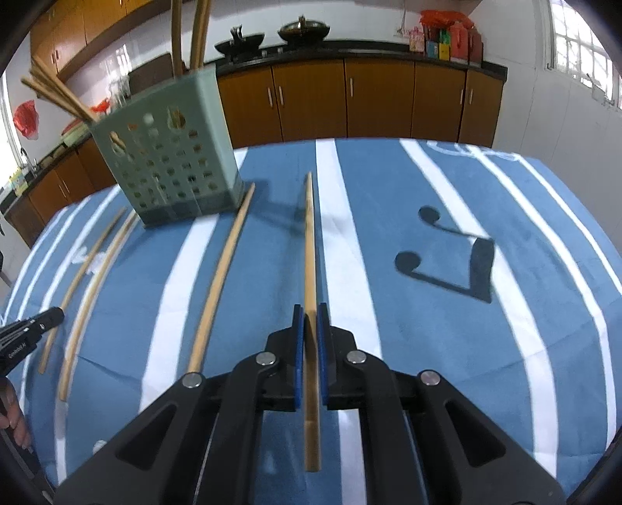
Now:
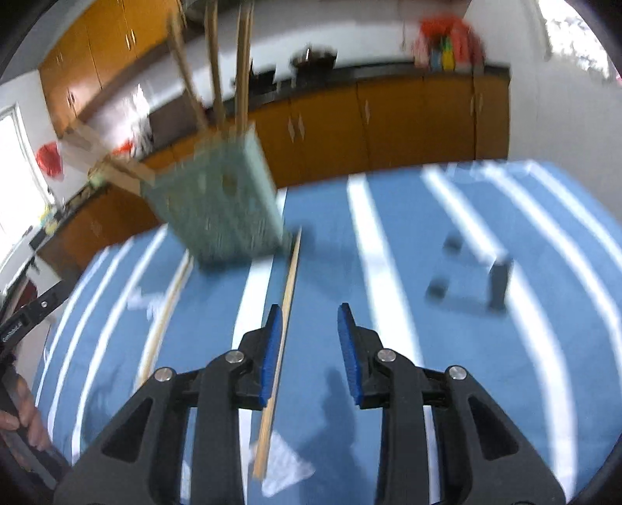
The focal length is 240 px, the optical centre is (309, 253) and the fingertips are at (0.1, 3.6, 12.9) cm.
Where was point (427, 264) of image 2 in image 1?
[395, 236]
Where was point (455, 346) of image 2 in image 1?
[424, 331]
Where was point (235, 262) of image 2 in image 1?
[180, 220]
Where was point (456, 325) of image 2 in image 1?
[425, 306]
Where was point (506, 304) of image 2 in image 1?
[485, 291]
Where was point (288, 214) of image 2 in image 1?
[245, 171]
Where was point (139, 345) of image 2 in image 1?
[75, 305]
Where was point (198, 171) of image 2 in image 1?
[145, 107]
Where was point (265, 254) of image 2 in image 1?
[212, 211]
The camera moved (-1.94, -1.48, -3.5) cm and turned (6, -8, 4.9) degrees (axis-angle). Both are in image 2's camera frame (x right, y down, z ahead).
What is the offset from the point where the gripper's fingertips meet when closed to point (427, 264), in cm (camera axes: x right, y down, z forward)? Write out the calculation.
In image 1: (395, 236)
Lens distortion: too large to triangulate
Depth by eye ≈ 22.4 cm
Right of the camera ≈ 12.0 cm
Down from the camera ≈ 1.1 cm
Offset = (right, down, depth) − fingertips = (12.0, 1.1, 22.4) − (0.1, 3.6, 12.9) = (11.9, -2.5, 9.5) cm
Would closing now pinch that exact spot? no
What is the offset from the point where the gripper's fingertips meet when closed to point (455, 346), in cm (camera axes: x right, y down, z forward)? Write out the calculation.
In image 1: (424, 331)
Lens distortion: too large to triangulate
Depth by eye ≈ 15.5 cm
Right of the camera ≈ 11.6 cm
Down from the camera ≈ 7.4 cm
Offset = (right, down, depth) − fingertips = (11.6, 7.4, 15.5) − (0.1, 3.6, 12.9) = (11.5, 3.8, 2.6) cm
Would closing now pinch that exact spot? no
